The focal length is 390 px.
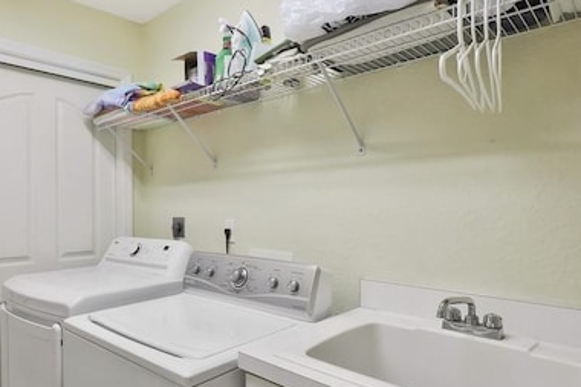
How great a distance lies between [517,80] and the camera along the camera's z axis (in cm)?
121

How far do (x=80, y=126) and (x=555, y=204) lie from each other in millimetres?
2303

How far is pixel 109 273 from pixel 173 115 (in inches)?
34.6

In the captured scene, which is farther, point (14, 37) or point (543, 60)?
point (14, 37)

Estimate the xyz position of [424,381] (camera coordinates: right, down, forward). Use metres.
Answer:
(0.38, 0.55, 1.17)

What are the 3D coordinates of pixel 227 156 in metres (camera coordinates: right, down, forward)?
(-0.33, -0.18, 1.96)

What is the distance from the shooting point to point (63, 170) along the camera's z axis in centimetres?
215

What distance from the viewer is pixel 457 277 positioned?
1.29m

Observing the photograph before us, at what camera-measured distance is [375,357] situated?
1.26 m

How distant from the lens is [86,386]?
1.20m

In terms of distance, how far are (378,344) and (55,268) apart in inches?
71.5

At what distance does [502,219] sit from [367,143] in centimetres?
51

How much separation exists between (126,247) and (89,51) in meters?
1.22

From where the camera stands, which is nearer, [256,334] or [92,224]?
[256,334]

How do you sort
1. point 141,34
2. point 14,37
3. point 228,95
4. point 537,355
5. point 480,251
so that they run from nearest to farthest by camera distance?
point 537,355, point 480,251, point 228,95, point 14,37, point 141,34

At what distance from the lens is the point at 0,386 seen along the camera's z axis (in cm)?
184

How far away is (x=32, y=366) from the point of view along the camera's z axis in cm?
143

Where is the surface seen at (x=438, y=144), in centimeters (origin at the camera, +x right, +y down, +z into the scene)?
(47, -16, 135)

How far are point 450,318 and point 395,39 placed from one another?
0.81 m

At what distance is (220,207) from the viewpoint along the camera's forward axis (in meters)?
1.97

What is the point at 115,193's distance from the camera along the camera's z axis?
2.40 meters

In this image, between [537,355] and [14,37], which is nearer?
[537,355]

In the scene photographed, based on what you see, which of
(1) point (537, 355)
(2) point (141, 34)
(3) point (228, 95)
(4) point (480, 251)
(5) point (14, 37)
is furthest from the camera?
(2) point (141, 34)
